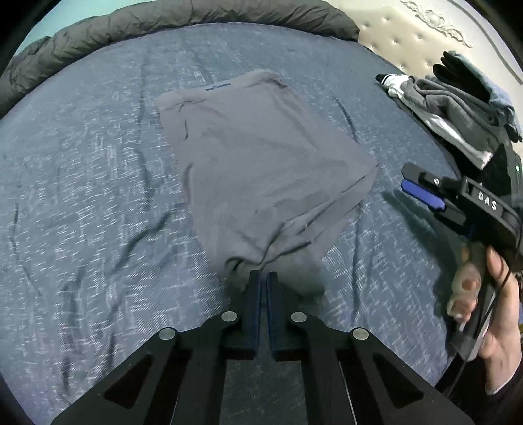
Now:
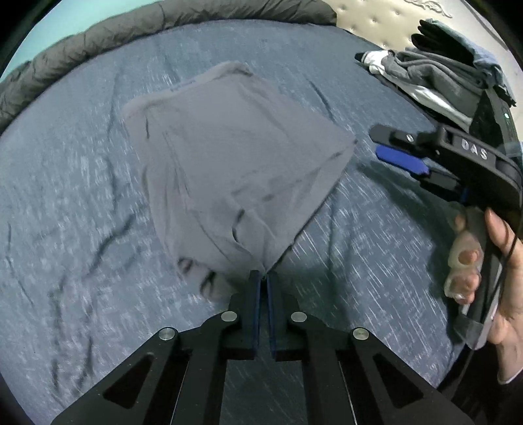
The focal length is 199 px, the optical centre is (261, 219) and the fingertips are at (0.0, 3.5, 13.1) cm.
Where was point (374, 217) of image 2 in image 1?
[390, 237]
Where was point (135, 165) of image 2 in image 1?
[169, 161]
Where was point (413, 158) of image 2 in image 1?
[434, 196]
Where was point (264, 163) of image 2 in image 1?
[297, 179]
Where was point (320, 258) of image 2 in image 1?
[346, 270]
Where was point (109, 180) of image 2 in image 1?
[140, 173]
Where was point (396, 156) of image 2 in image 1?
[419, 191]
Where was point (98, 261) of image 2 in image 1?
[126, 256]
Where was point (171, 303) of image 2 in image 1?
[211, 305]
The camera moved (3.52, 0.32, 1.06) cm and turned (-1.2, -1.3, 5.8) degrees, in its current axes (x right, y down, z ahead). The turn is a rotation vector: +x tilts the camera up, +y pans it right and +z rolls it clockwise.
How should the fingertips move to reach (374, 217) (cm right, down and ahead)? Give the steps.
Same point in image 1: (390, 237)
Lens distortion: too large to triangulate
Depth by eye ~ 16.4 cm
Right of the camera ~ 10.6 cm
Down from the camera ~ -0.2 cm
From the fingertips = (right, down, depth) - fingertips = (10.6, -0.2, 16.4) - (0.0, 3.5, 13.1) = (10.6, -3.7, 3.3) cm
If I closed now, would that point be between the fingertips? no
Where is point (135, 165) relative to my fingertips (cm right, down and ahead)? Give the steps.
Same point in image 1: (169, 161)
Lens distortion: too large to triangulate
Depth by eye ~ 16.0 cm
Right of the camera ~ -12.2 cm
Down from the camera ~ -5.2 cm
From the fingertips = (right, down, depth) - fingertips = (-12.2, -5.2, 16.0) - (0.0, 3.5, 13.1) = (-12.2, -8.7, 2.9) cm
If I closed now, would that point be between the fingertips? no
